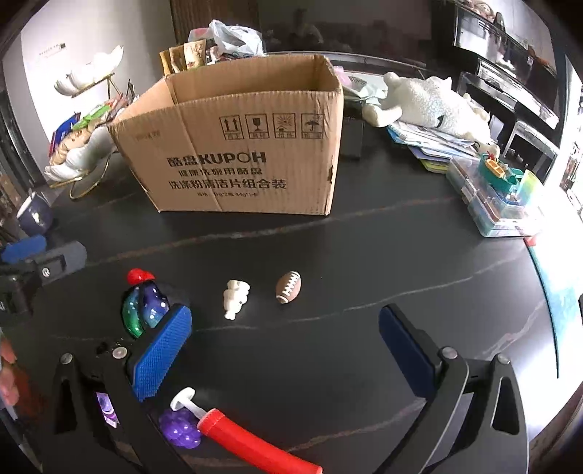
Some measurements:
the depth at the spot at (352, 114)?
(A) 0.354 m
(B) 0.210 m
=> (A) 0.354 m
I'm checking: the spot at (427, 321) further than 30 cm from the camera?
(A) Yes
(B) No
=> (B) No
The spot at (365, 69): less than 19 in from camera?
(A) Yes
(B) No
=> (B) No
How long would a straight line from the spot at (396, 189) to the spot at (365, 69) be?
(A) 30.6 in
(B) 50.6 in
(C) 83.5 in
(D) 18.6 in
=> (B) 50.6 in
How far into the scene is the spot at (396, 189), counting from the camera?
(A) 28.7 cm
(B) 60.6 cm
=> (A) 28.7 cm
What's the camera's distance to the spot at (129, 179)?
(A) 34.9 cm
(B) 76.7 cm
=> (A) 34.9 cm
